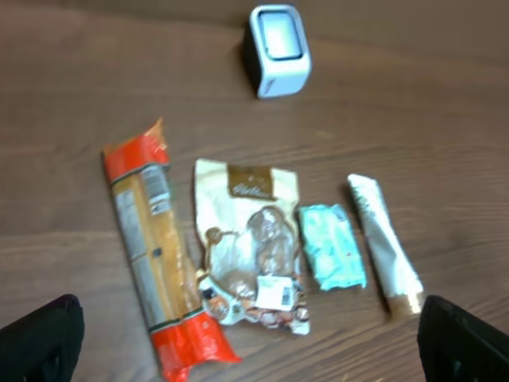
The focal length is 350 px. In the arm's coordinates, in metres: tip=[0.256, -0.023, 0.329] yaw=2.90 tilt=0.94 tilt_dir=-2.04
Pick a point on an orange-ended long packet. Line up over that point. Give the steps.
Orange-ended long packet: pixel (186, 334)
Going straight down, the gripper lands at: (157, 345)
Gap right in the picture ≈ 0.025 m
Gap up in the picture ≈ 0.010 m
Picture right, in the arm's axes = (cos(yaw), sin(yaw)) = (cos(2.90), sin(2.90)) = (-0.971, 0.239)
Picture up, in the arm's axes = (-sin(yaw), cos(yaw)) = (-0.239, -0.971)
Move = gap right * picture right + gap up * picture up = 0.025 * (-0.971, 0.239) + 0.010 * (-0.239, -0.971) = (-0.027, -0.004) m
Goal = tip + move = (0.256, -0.023) + (-0.027, -0.004) = (0.229, -0.027) m
Length of the move = sqrt((-0.027)^2 + (-0.004)^2) = 0.027 m
Lined up already (within 0.02 m)? 0.027 >= 0.02, so no
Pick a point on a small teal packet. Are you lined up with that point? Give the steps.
Small teal packet: pixel (332, 249)
Going straight down, the gripper lands at: (157, 345)
Gap right in the picture ≈ 0.220 m
Gap up in the picture ≈ 0.123 m
Picture right, in the arm's axes = (cos(yaw), sin(yaw)) = (cos(2.90), sin(2.90)) = (-0.971, 0.239)
Picture up, in the arm's axes = (-sin(yaw), cos(yaw)) = (-0.239, -0.971)
Move = gap right * picture right + gap up * picture up = 0.220 * (-0.971, 0.239) + 0.123 * (-0.239, -0.971) = (-0.243, -0.067) m
Goal = tip + move = (0.256, -0.023) + (-0.243, -0.067) = (0.013, -0.090) m
Length of the move = sqrt((-0.243)^2 + (-0.067)^2) = 0.252 m
Lined up (within 0.02 m)? 0.252 >= 0.02, so no
